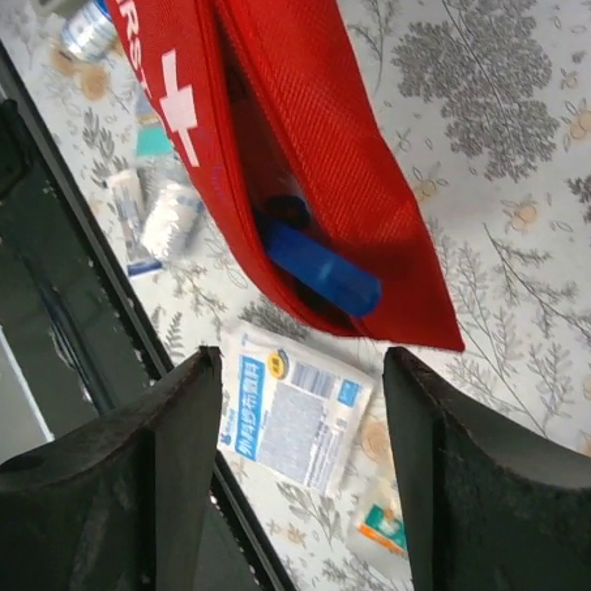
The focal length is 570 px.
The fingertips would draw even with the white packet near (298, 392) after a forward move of 10.5 cm.
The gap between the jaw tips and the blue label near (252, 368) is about 23.8 cm.
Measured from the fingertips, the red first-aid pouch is 8.1 cm away.
